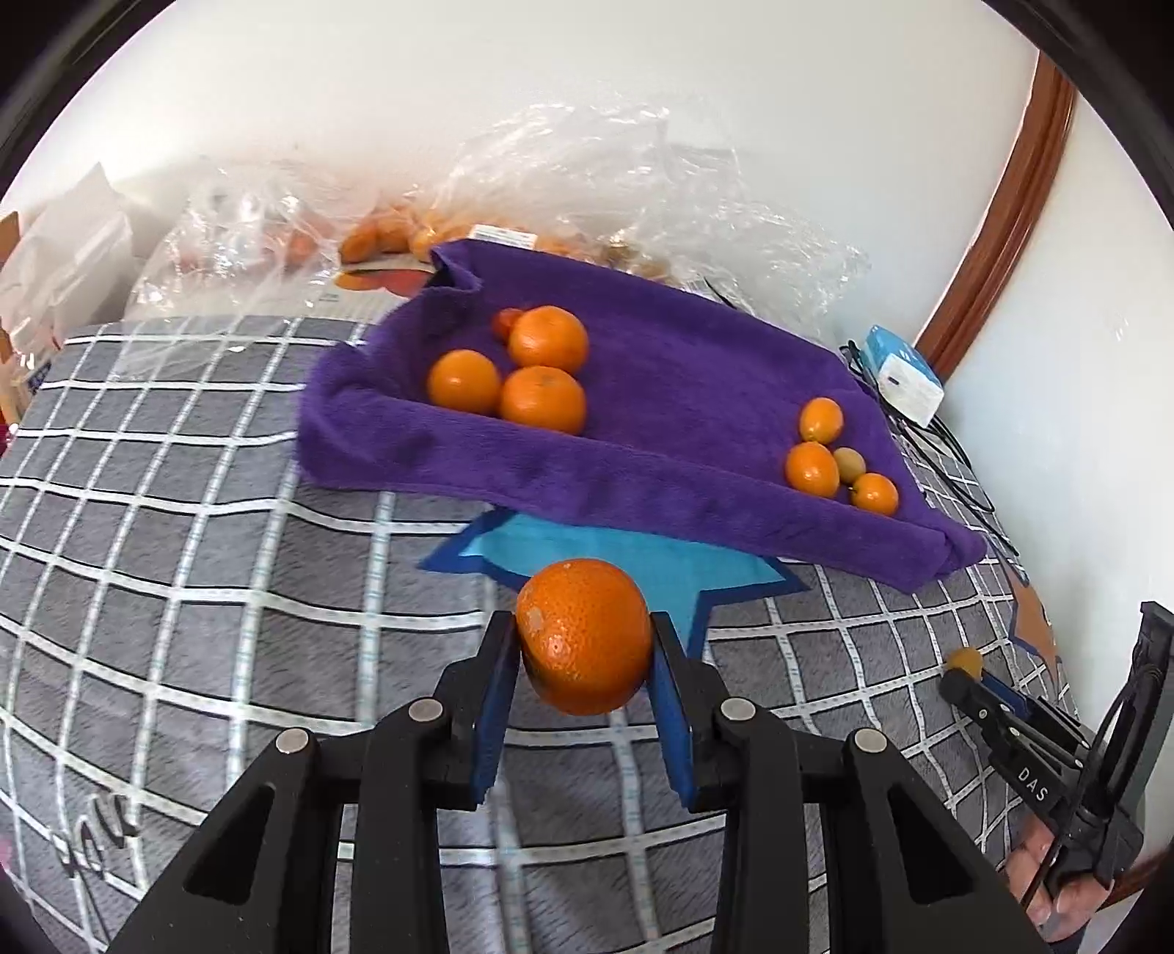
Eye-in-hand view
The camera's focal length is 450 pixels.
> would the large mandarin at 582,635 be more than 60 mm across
No
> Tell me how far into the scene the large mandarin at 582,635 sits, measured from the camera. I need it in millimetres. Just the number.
96
